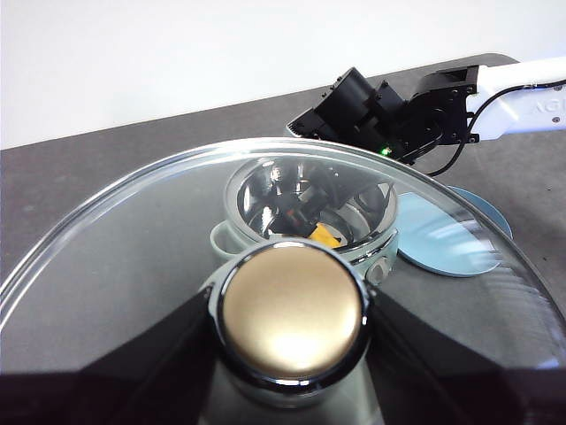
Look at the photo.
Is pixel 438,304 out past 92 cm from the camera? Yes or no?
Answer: no
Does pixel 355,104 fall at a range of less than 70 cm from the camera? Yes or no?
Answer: yes
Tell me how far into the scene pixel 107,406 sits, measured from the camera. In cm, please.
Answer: 6 cm
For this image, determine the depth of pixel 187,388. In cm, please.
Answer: 10 cm
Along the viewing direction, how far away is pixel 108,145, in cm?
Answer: 85 cm
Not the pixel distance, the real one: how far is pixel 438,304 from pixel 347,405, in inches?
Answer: 18 in
